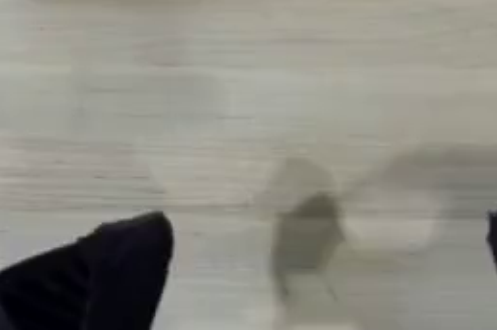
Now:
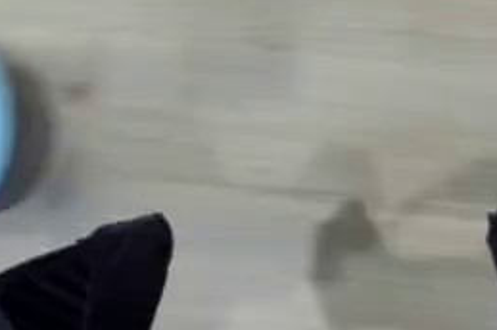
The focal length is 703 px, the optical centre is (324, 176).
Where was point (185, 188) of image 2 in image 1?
[90, 214]
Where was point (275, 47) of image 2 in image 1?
[169, 64]
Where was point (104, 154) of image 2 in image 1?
[2, 187]
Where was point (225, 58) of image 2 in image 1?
[119, 79]
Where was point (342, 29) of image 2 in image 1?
[235, 41]
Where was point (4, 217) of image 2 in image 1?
out of view
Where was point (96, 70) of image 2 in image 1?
out of view
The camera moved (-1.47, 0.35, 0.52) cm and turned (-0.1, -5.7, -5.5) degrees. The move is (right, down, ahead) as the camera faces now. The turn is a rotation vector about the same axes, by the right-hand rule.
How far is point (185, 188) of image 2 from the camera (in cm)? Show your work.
In image 1: (90, 214)
Lens distortion: small
Without the rotation = (90, 214) rotated by (0.1, 5.7, 5.5) degrees = (163, 193)
Shift in x = 163 - 185 = -22 px
Pixels from centre = 163 - 324 = -161 px
Depth = (focal length * move right - pixels from centre * move ahead) / shift = (703 * (-1.47) - (-161) * 0.52) / (-22) = (-1033.41 - (-83.72)) / (-22) = -949.69 / (-22) = 43.2 cm
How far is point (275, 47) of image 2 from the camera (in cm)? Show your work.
In image 1: (169, 64)
Lens distortion: small
Without the rotation = (169, 64) rotated by (0.1, 5.7, 5.5) degrees = (252, 54)
Shift in x = 252 - 275 = -23 px
Pixels from centre = 252 - 324 = -72 px
Depth = (focal length * move right - pixels from centre * move ahead) / shift = (703 * (-1.47) - (-72) * 0.52) / (-23) = (-1033.41 - (-37.44)) / (-23) = -995.97 / (-23) = 43.3 cm
